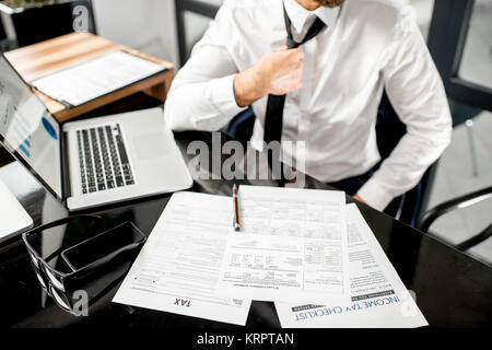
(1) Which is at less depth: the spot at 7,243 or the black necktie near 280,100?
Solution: spot at 7,243
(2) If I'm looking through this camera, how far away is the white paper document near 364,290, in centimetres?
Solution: 105.9
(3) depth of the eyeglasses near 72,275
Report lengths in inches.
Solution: 41.7
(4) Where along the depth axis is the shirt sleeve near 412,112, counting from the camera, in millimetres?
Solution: 1486
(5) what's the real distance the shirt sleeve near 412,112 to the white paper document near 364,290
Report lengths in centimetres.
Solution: 57.1
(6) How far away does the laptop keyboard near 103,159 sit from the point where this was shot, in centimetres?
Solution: 133.2
